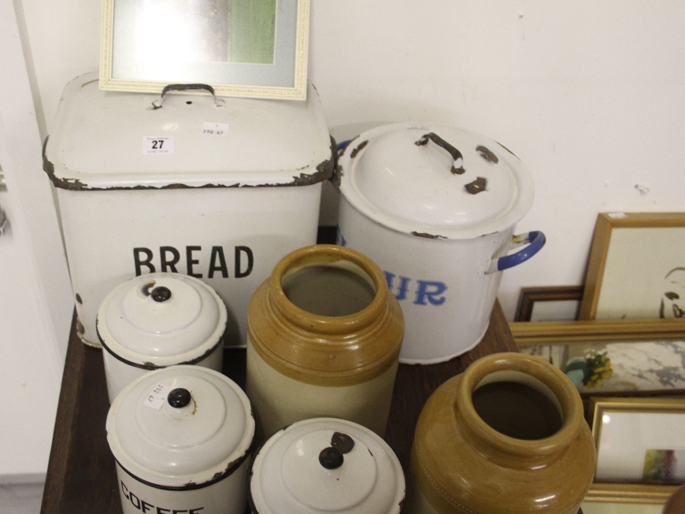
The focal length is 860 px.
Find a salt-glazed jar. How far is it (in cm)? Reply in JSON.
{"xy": [322, 341], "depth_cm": 83.3}
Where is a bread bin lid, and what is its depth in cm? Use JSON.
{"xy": [186, 142], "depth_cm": 96.2}
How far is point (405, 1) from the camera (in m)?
1.120
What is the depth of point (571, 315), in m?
1.490
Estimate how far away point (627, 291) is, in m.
1.413
